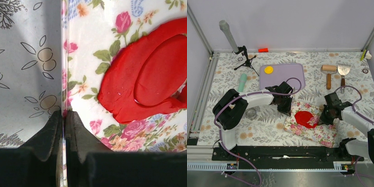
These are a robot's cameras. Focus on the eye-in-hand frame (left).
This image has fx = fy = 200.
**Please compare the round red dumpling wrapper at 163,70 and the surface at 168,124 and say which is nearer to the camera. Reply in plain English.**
Of the round red dumpling wrapper at 163,70 and the surface at 168,124, the shallower in depth is the round red dumpling wrapper at 163,70.

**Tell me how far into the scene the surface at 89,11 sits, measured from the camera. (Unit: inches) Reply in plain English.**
The distance from the camera to the surface at 89,11 is 4 inches.

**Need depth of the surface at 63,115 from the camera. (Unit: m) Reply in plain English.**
Relative to the camera, the surface at 63,115 sits at a depth of 0.13 metres.

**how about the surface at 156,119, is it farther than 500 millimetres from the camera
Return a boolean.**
False

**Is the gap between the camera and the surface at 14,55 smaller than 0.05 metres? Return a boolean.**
False

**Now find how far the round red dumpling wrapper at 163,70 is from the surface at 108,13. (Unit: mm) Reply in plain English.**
The surface at 108,13 and the round red dumpling wrapper at 163,70 are 74 millimetres apart.

